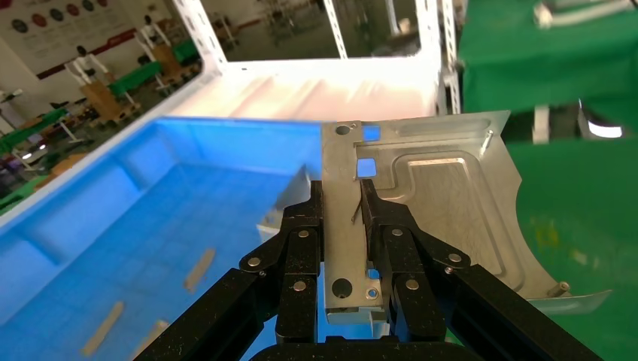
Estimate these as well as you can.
Q: Is the spot at pixel column 612, row 233 or the spot at pixel column 615, row 75 the nearer one?
A: The spot at pixel column 612, row 233.
Q: Please tell me the depth of the spot at pixel column 606, row 92 as seen from the camera. [cm] A rough figure will do.
A: Around 115cm.
Q: Now find how far the spot at pixel column 557, row 76 is from the spot at pixel column 609, row 334. [cm] A rough figure will do.
A: Around 108cm.
Q: The spot at pixel column 609, row 334 and the spot at pixel column 588, row 60: which one is nearer to the camera?
A: The spot at pixel column 609, row 334.
Q: Tell me the distance from the viewpoint to the spot at pixel column 576, row 89. [cm] A rough figure will do.
A: Around 118cm.
Q: Estimate the camera's range to the spot at pixel column 557, row 76. [cm] A rough figure will do.
A: Around 118cm.
Q: What's the spatial distance between the spot at pixel column 612, row 233 and the spot at pixel column 615, row 75 in cm? A rough figure will do.
A: Around 94cm.
Q: The spot at pixel column 606, row 92 from the spot at pixel column 588, row 60, distance in cm? A rough figure will do.
A: Around 14cm.
